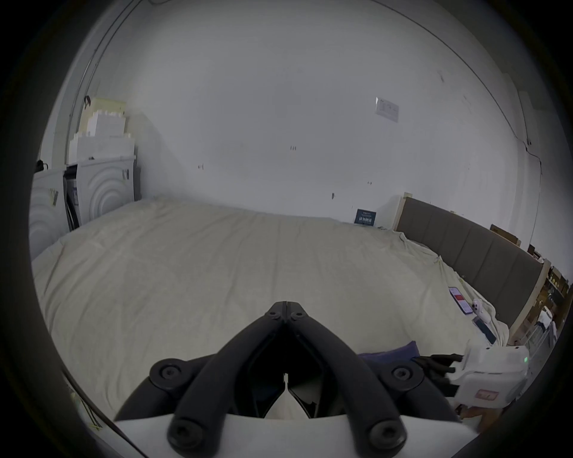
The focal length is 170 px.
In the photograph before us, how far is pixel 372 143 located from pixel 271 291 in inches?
47.88

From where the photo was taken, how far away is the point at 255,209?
1191 mm

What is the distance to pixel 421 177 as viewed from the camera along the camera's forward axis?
1.13 m

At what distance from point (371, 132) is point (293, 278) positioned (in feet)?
3.87

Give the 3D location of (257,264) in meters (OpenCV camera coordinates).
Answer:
(-0.092, 0.110, 0.519)

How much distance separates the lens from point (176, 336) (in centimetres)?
23.5

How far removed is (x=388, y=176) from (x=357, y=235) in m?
0.63

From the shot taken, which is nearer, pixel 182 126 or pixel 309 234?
pixel 309 234

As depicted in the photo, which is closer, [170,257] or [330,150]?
[170,257]

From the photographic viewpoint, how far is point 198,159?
104.6 centimetres

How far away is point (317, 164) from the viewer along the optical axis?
109.9 cm

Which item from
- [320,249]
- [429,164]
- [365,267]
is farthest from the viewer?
[429,164]

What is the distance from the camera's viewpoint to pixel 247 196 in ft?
3.80

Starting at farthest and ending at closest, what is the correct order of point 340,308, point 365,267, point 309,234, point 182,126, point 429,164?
point 429,164
point 182,126
point 309,234
point 365,267
point 340,308

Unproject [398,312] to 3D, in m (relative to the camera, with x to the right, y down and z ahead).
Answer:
(0.322, 0.241, 0.383)

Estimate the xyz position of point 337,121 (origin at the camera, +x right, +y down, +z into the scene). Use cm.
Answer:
(35.6, -75.8, 99.1)

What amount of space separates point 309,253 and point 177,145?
1.22 m

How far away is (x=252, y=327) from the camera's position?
3.07 inches

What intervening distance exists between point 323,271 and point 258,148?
2.980ft

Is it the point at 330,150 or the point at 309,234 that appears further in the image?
the point at 330,150

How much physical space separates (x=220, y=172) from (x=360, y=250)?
1.01 metres

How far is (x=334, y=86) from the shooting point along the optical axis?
2.921ft

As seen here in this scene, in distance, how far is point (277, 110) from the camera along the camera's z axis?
95.8 centimetres
